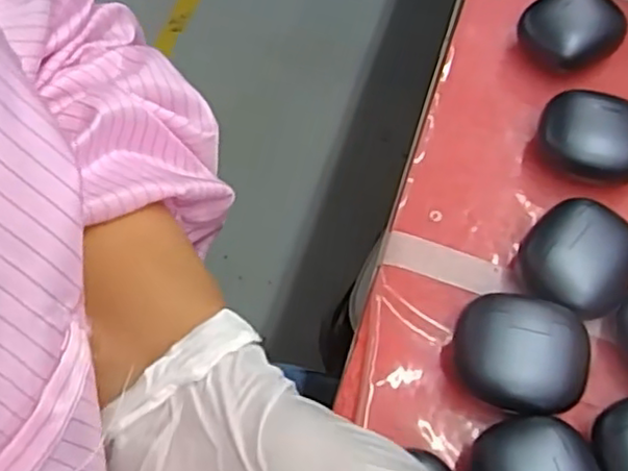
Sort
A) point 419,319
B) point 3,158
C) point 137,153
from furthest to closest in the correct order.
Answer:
point 419,319 → point 137,153 → point 3,158

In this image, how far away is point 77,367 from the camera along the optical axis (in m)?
0.164

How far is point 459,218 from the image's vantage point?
0.357 metres

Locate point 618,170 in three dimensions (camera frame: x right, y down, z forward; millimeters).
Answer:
(153, -33, 348)

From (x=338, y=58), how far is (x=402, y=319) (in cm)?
115.2

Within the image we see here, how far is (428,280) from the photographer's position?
0.342 meters

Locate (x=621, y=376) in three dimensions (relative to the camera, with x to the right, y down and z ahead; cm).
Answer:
(14.1, 6.5, 31.8)

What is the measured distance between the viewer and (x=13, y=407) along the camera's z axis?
0.521ft

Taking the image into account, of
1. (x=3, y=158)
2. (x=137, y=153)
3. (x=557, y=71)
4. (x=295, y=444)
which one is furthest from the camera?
(x=557, y=71)

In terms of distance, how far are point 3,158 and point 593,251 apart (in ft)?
0.846

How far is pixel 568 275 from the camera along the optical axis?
314 millimetres

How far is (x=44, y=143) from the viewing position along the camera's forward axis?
154 millimetres

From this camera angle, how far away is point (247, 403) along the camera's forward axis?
0.593 feet

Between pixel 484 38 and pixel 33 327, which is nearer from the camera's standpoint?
pixel 33 327

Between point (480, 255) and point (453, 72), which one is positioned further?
point (453, 72)

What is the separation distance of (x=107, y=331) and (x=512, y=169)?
0.788 ft

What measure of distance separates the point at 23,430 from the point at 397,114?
122.7 cm

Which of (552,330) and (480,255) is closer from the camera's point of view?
(552,330)

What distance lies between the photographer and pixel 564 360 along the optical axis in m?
0.291

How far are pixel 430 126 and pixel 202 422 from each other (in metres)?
0.255

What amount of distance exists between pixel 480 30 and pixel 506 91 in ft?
0.170

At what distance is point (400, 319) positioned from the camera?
330mm

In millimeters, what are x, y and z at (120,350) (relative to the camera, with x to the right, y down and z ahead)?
(-56, 33, 202)
